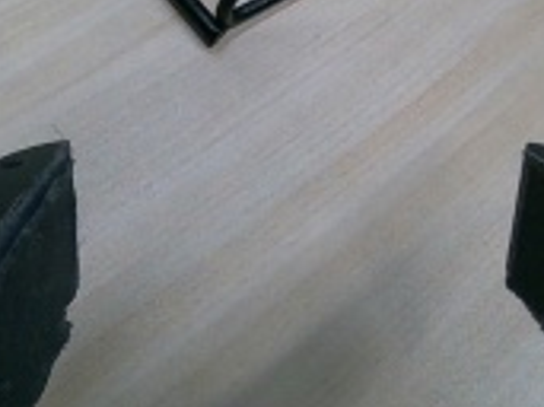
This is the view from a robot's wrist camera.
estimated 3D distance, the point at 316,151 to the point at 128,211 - 41 millimetres
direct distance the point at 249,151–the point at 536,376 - 70 millimetres
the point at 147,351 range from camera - 123 millimetres
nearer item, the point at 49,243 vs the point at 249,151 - the point at 49,243
